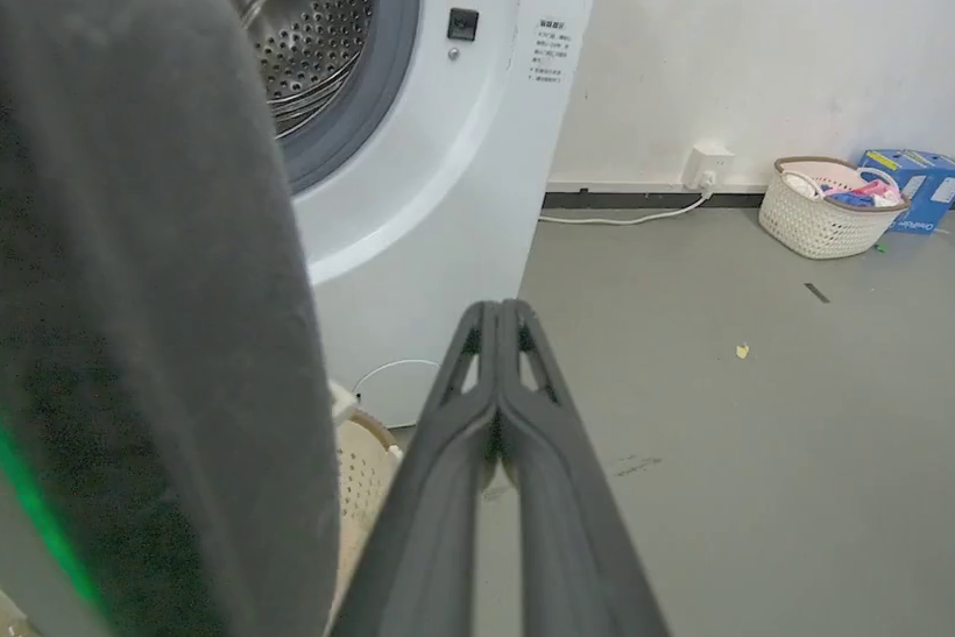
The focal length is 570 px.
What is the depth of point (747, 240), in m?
1.297
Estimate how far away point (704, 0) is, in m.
1.044
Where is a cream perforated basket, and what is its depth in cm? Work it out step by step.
Location: (821, 227)
Opposite edges: (764, 195), (890, 224)
Apparent size = sqrt((890 - 764)^2 + (224 - 195)^2) = 129 px
Physical size ≈ 27.4 cm
Depth = focal length * physical size / apparent size = 570 * 27.4 / 129 = 121.1 cm
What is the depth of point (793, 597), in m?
0.635
